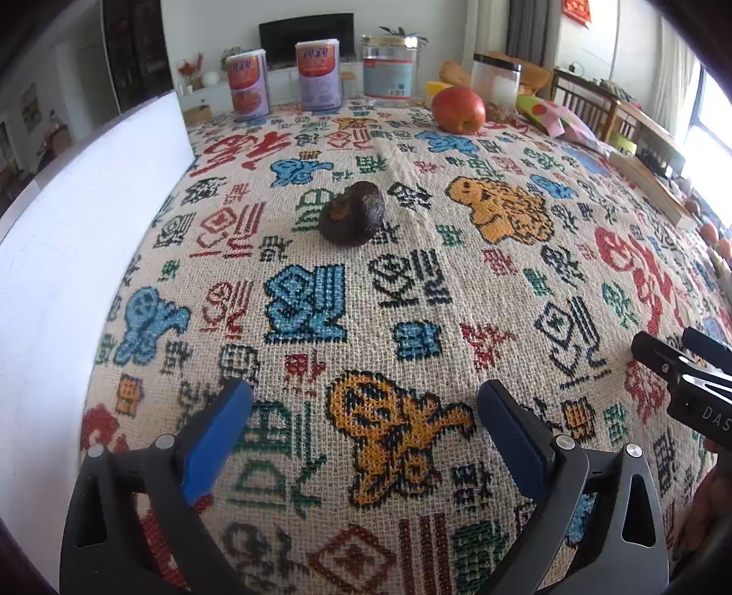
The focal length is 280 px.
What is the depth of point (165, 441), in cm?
6.2
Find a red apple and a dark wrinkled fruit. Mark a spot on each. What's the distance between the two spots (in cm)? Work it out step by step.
Red apple: pixel (459, 110), depth ≈ 26.0 cm
Dark wrinkled fruit: pixel (352, 214), depth ≈ 15.0 cm
Offset in the image plane ≈ 21.3 cm
Depth offset = 26.0 - 15.0 = 11.0 cm
Total distance = √(offset in the image plane² + depth offset²) = √(21.3² + 11.0²) = 24.0 cm
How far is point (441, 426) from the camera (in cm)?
10.4
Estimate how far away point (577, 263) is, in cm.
16.1
